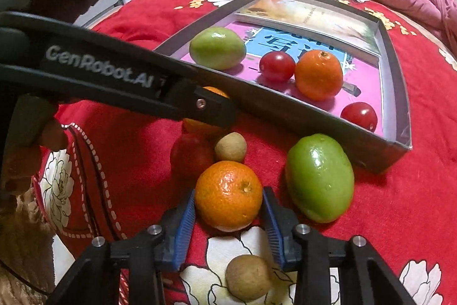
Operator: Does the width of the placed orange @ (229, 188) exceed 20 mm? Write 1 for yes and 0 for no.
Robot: 1
